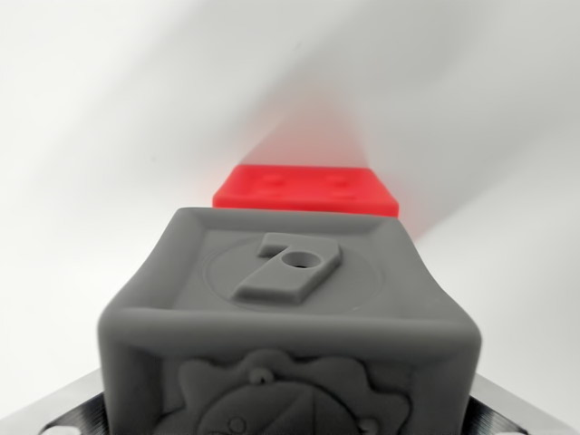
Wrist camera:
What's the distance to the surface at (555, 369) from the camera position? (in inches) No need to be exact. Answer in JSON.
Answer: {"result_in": 8}
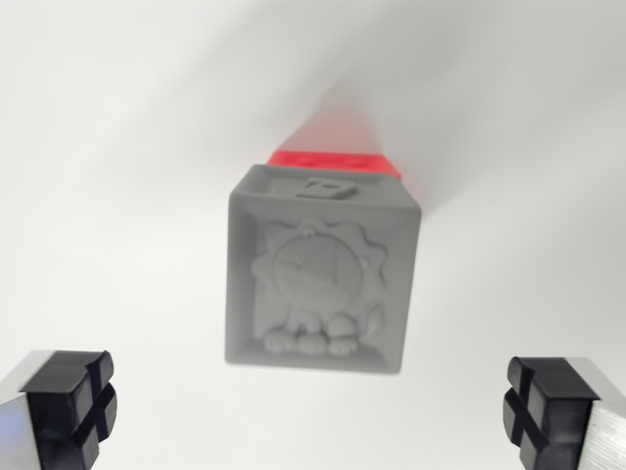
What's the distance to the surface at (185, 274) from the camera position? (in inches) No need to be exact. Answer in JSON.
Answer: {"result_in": 10}
